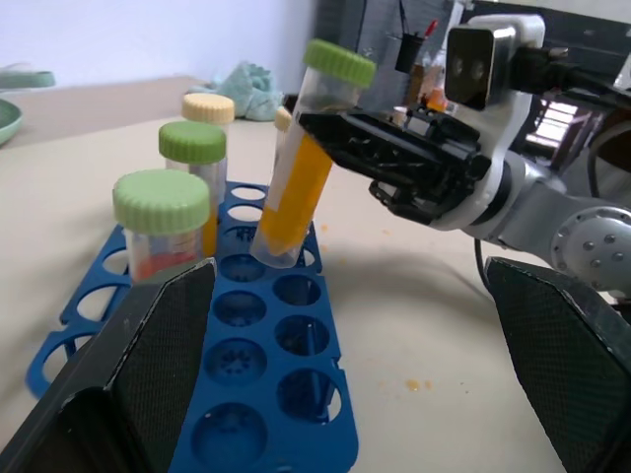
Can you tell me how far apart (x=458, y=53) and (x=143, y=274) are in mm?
202

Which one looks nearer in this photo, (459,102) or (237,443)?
(237,443)

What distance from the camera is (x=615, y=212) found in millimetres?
243

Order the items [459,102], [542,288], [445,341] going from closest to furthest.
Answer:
[542,288], [459,102], [445,341]

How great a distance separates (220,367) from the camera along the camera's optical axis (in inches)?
6.74

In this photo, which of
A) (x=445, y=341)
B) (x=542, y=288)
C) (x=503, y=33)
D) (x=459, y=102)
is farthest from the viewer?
(x=445, y=341)

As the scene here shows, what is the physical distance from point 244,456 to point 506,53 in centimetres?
22.0

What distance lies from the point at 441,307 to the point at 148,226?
23.4 cm

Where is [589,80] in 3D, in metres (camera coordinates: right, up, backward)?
(0.121, 0.071, -0.170)

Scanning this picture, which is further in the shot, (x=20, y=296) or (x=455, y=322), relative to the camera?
(x=455, y=322)

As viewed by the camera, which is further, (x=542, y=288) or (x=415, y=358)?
(x=415, y=358)

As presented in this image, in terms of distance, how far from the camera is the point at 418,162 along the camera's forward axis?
20.1 cm

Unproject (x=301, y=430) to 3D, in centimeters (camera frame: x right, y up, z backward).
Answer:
(-0.6, -7.3, -14.7)

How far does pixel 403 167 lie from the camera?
0.662 ft

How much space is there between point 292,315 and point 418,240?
21.9cm

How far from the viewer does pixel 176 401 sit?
3.01 inches

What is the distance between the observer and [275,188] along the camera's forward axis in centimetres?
22.2

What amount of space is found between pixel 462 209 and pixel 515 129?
2.08 inches

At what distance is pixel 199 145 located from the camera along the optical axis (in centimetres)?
19.7

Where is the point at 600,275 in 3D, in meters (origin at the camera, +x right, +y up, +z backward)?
(0.186, -0.024, -0.250)

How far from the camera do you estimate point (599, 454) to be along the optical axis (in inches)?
2.49

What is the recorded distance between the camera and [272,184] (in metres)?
0.225
